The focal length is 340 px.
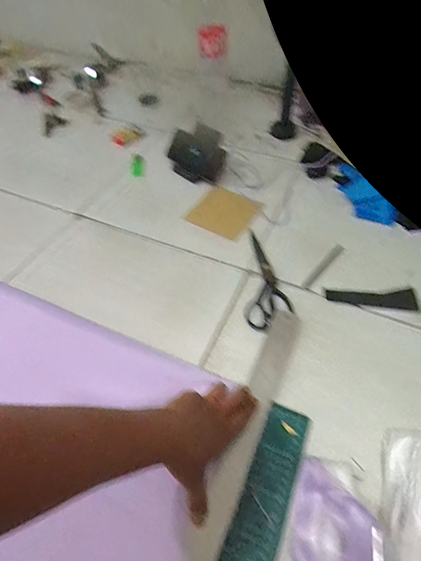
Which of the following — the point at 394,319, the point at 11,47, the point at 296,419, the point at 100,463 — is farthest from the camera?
the point at 11,47

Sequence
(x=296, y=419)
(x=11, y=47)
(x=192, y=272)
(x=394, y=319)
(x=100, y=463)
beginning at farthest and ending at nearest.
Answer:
(x=11, y=47), (x=192, y=272), (x=394, y=319), (x=296, y=419), (x=100, y=463)

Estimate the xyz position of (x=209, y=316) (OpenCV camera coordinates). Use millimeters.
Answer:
(-1, 63, 591)

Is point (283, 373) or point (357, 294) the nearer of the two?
point (283, 373)

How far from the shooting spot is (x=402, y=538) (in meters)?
0.36

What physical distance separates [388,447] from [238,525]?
8.42 inches

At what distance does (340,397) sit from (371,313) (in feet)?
0.56

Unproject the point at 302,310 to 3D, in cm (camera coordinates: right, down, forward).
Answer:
(15.6, 5.2, 57.9)

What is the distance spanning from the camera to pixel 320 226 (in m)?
0.72

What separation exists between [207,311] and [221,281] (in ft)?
0.23

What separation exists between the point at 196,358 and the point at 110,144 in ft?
2.31

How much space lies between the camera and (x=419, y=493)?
1.245ft

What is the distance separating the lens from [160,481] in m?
0.40

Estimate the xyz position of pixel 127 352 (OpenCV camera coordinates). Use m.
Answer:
(-0.129, 0.112, 0.530)

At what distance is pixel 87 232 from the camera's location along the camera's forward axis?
0.72 metres

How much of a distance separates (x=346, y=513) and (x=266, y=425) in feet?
0.42

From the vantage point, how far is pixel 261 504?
0.41 m

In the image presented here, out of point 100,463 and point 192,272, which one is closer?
point 100,463

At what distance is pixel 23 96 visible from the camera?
1221 millimetres

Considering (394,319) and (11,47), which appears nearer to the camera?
(394,319)

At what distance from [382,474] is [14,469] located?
1.357 ft

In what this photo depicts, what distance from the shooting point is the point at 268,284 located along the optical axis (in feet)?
2.02

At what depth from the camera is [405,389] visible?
491 mm
